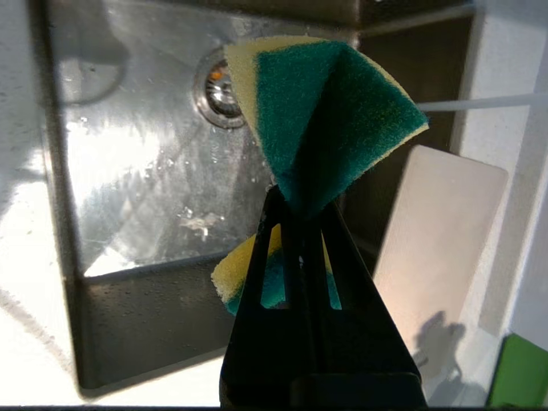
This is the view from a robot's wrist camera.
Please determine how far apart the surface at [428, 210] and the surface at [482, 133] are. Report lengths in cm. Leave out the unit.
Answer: 14.4
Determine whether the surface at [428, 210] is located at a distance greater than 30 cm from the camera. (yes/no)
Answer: yes
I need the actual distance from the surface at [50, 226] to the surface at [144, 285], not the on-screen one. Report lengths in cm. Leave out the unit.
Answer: 26.2
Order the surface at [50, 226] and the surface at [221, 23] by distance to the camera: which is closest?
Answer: surface at [50, 226]
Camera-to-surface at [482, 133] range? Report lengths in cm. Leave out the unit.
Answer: 53.2
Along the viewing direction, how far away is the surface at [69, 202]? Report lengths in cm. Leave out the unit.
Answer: 46.4
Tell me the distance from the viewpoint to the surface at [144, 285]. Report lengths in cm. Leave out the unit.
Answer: 51.9
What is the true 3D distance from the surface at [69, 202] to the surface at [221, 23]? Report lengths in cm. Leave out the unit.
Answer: 32.0
